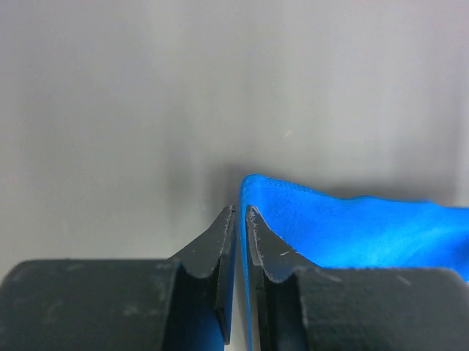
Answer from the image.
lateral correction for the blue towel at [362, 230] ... right
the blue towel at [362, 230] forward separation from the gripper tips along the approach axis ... 3cm
